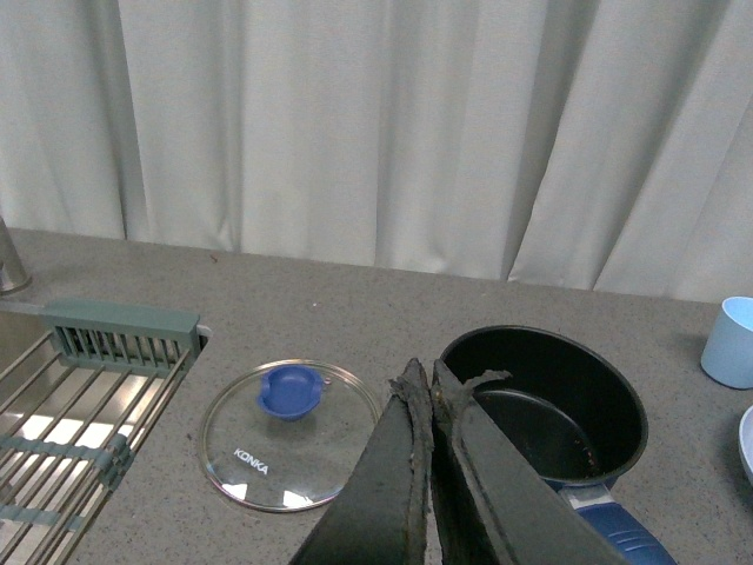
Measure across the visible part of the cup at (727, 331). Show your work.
True span: about 10.0 cm
Edge pixels: (727, 298), (727, 385)
Span in the image = 385 - 298 = 87 px
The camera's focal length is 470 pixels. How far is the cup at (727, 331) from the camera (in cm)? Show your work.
Depth = focal length * true span / span in the image = 470 * 10.0 / 87 = 54.0 cm
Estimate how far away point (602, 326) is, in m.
0.62
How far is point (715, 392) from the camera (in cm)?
52.7
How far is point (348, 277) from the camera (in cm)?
68.1
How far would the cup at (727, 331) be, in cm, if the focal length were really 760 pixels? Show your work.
Depth = focal length * true span / span in the image = 760 * 10.0 / 87 = 87.4 cm
